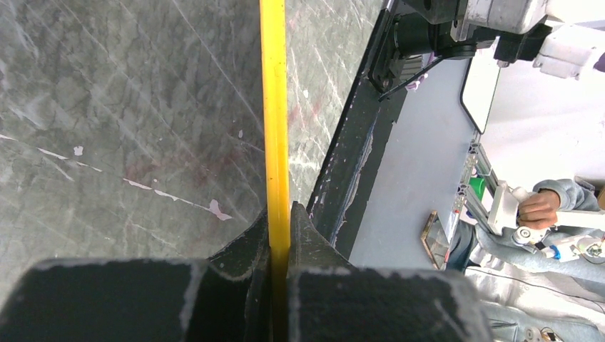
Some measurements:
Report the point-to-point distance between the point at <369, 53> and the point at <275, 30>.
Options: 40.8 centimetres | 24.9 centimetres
40.8 centimetres
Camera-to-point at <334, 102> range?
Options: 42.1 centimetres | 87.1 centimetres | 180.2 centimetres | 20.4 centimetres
42.1 centimetres
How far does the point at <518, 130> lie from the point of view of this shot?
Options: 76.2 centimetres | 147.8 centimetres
147.8 centimetres
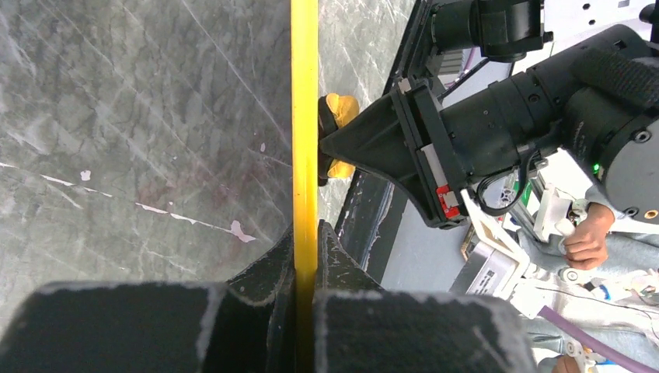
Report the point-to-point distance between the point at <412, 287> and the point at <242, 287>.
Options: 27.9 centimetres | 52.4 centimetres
52.4 centimetres
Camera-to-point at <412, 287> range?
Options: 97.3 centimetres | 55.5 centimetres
55.5 centimetres
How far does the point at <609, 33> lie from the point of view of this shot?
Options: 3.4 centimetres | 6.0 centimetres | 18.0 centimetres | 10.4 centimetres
18.0 centimetres
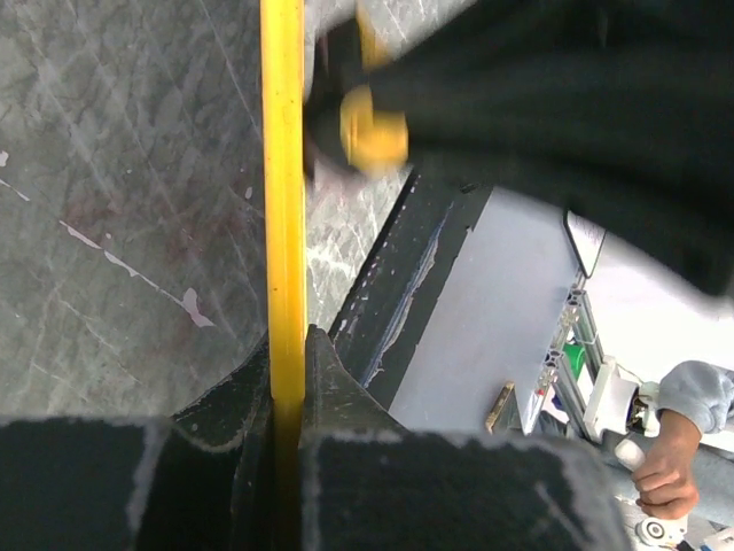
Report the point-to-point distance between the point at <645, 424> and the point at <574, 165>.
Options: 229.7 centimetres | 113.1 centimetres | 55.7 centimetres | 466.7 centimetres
113.1 centimetres
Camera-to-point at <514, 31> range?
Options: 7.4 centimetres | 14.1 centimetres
14.1 centimetres
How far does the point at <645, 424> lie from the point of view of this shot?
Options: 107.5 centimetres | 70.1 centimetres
107.5 centimetres
